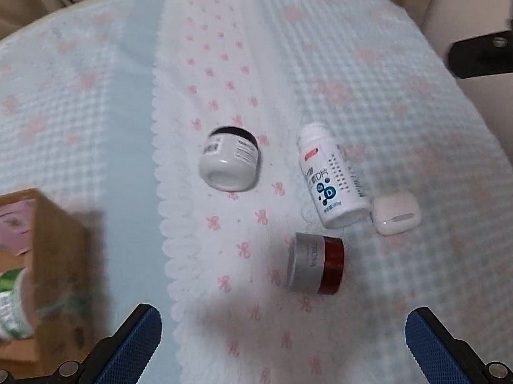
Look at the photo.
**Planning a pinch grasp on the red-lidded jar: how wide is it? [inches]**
about 1.8 in

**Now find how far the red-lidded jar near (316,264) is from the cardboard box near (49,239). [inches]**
about 8.9 in

